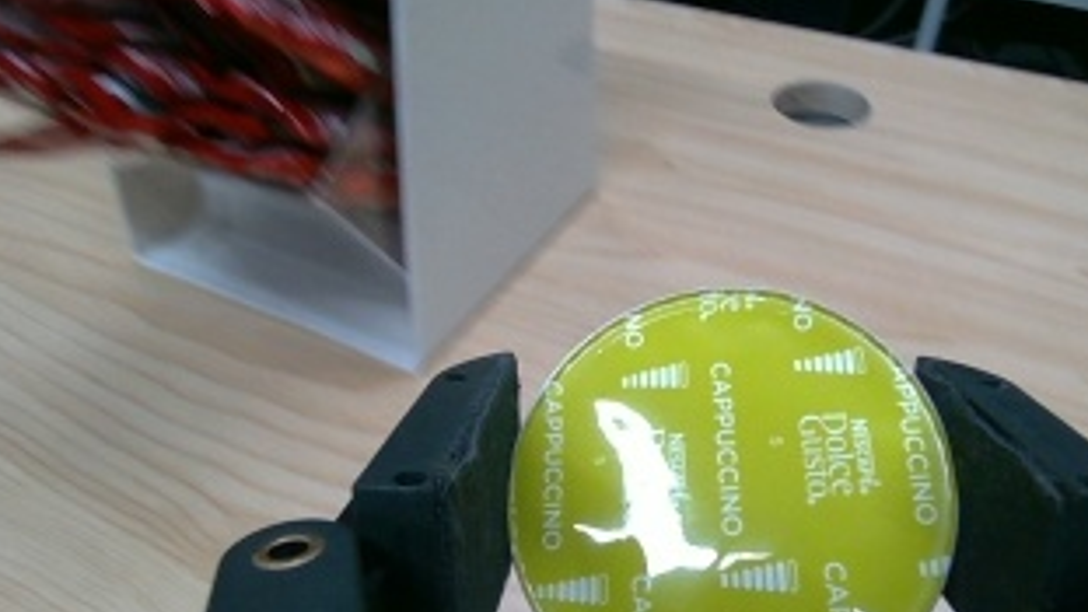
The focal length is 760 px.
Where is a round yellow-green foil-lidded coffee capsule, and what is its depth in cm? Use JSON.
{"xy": [736, 477], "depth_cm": 7.6}
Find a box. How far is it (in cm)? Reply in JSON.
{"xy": [257, 257], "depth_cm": 29.3}
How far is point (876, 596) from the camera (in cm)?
7.2
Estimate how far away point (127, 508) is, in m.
0.219
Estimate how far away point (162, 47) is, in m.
0.192
